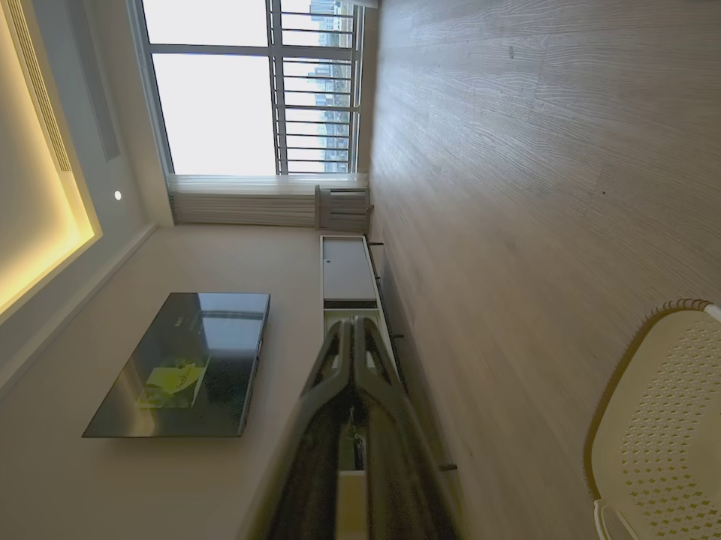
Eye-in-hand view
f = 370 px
[request] What's the distance from my viewpoint to point (x=87, y=302)? A rough figure will do. Tell me briefly.
[reply] From where the picture was taken, point (x=87, y=302) is about 109 in away.
[request] What's the distance from my viewpoint to point (x=108, y=445)? A rough figure will do. Tell me briefly.
[reply] From where the picture was taken, point (x=108, y=445) is about 69 in away.
[request] What's the distance from my viewpoint to point (x=483, y=34)? A rough figure will do. Tell me briefly.
[reply] From where the picture was taken, point (x=483, y=34) is about 44 in away.
[request] What's the distance from my viewpoint to point (x=640, y=339)? A rough figure will do. Tell me briefly.
[reply] From where the picture was taken, point (x=640, y=339) is about 16 in away.
[request] What's the distance from my viewpoint to point (x=700, y=462)? A rough figure will do. Tell me briefly.
[reply] From where the picture was taken, point (x=700, y=462) is about 17 in away.
[request] What's the distance from my viewpoint to point (x=643, y=232)? A rough figure will do. Tell me briefly.
[reply] From where the picture was taken, point (x=643, y=232) is about 23 in away.
[request] Kindly provide the distance between point (x=643, y=232) and point (x=87, y=302). A rough figure will do. Tell me briefly.
[reply] The distance separating point (x=643, y=232) and point (x=87, y=302) is roughly 133 in.
[request] Next, the distance between point (x=483, y=34) and point (x=640, y=339). A rough figure will do. Tell me briefly.
[reply] The real-world distance between point (x=483, y=34) and point (x=640, y=339) is approximately 42 in.
